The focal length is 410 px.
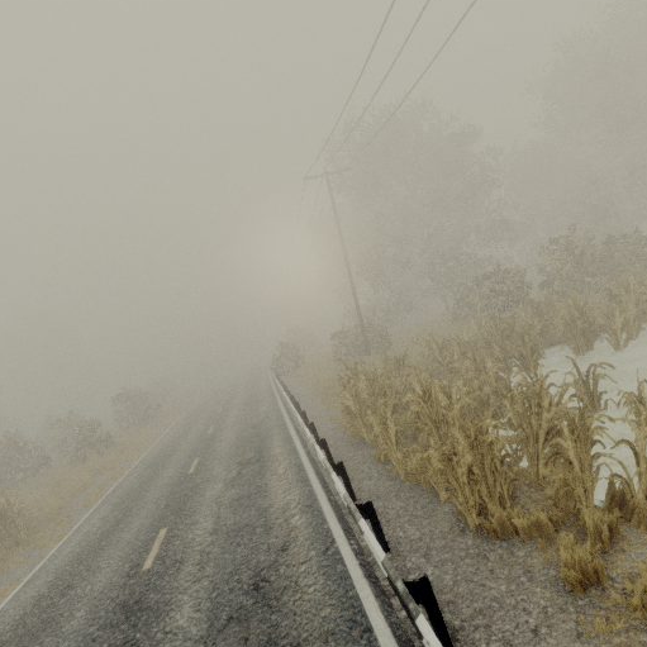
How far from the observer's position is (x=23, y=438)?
1261 inches

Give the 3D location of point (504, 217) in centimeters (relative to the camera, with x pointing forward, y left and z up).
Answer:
(2898, -1307, 757)

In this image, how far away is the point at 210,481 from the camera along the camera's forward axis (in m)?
11.8

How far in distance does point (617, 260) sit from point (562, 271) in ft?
9.54

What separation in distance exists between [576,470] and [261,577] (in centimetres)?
493

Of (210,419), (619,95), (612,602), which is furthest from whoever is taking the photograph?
(619,95)

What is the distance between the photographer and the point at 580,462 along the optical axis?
17.4 feet

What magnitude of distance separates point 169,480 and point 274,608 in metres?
9.51

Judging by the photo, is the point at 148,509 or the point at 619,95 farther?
the point at 619,95

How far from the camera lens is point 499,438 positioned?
5680mm

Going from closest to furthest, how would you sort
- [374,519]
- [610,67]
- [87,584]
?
[374,519] → [87,584] → [610,67]

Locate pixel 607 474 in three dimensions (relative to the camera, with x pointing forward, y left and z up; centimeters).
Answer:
(715, -529, -281)

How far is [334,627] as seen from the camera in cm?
467

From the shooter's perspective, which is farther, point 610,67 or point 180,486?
point 610,67

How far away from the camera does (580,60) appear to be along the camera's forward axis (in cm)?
2837

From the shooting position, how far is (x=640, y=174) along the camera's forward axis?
24.5 meters

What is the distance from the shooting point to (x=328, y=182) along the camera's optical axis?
84.2 feet

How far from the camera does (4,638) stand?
23.9 ft

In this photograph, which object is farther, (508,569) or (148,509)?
(148,509)
